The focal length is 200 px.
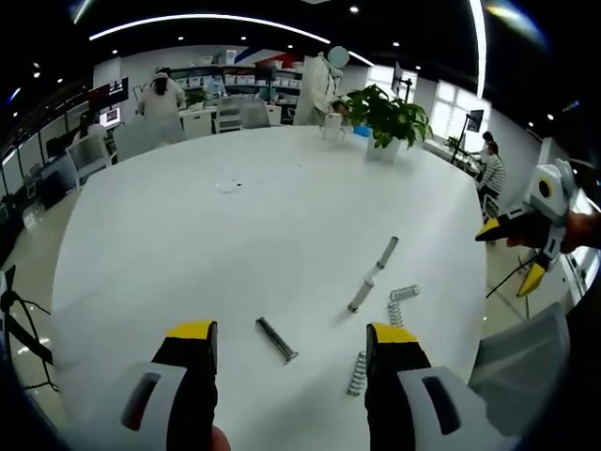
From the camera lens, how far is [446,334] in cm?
20.0

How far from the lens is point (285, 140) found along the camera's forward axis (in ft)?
2.71

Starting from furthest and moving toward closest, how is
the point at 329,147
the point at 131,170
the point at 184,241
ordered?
the point at 329,147, the point at 131,170, the point at 184,241

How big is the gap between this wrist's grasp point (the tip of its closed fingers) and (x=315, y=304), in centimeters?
12.6

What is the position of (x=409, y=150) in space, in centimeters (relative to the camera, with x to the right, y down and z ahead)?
(85.0, -62.3, 120.7)

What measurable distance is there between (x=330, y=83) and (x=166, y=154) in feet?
4.34

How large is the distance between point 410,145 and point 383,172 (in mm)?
290

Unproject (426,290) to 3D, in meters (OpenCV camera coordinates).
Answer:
(0.214, 0.092, 0.263)

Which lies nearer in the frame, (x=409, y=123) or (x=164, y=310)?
(x=164, y=310)

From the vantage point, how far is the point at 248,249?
0.30 m

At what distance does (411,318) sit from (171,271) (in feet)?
1.14

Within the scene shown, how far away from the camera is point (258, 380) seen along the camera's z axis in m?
0.16

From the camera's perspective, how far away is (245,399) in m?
0.14

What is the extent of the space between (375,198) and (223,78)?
558.4 cm

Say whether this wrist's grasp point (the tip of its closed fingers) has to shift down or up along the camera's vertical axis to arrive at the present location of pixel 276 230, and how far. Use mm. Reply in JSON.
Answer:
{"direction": "up", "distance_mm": 65}

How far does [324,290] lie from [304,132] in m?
1.02

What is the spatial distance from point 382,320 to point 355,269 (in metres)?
0.09

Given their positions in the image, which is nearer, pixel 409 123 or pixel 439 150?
pixel 409 123

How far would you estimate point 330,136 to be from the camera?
0.92 meters

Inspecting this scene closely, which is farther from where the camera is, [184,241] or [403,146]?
[403,146]

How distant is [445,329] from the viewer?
20.7 cm

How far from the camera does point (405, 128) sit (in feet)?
2.05

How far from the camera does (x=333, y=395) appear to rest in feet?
0.49

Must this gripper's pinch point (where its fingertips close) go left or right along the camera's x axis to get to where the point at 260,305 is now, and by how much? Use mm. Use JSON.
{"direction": "left", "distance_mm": 46}

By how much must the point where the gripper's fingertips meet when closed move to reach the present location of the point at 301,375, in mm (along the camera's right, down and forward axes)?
(3, 86, 51)

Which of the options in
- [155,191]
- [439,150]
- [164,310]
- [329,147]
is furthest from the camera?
[439,150]

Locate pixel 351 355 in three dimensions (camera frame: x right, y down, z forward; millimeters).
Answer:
(63, 136, 187)
